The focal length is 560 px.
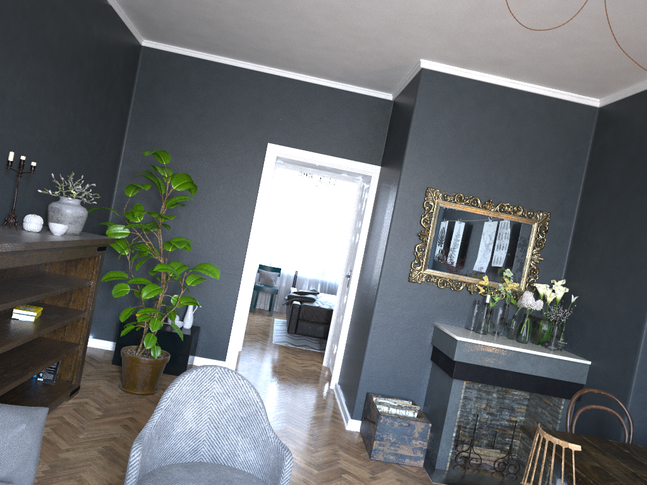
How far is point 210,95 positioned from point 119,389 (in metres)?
2.85

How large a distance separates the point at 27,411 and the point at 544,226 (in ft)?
12.7

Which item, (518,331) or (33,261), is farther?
(518,331)

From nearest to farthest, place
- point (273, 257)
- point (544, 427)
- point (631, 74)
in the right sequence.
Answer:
point (631, 74) → point (544, 427) → point (273, 257)

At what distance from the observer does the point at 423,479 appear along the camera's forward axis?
12.4 feet

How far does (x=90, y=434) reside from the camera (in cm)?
346

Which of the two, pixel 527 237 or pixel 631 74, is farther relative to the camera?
pixel 527 237

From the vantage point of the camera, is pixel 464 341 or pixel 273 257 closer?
pixel 464 341

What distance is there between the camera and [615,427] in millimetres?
3609

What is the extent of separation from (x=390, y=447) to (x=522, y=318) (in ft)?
5.14

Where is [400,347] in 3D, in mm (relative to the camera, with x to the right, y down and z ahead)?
(620, 772, 4522)

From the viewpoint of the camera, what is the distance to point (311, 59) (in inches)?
196

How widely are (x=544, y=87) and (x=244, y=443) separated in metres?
3.65

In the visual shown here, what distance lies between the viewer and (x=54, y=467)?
2.97m

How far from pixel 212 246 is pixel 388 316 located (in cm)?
198

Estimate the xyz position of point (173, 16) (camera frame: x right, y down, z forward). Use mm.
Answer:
(-1217, -1910, 4545)

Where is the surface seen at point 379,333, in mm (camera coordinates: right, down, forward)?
(450, 663, 4507)

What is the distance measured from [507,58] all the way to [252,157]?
2.54 m

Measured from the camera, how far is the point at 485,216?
451cm

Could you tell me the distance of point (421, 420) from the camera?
4005 millimetres

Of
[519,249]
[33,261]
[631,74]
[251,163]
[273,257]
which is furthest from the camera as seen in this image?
[273,257]

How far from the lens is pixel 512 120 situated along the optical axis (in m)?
4.52

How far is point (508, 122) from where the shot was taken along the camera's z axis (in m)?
4.52
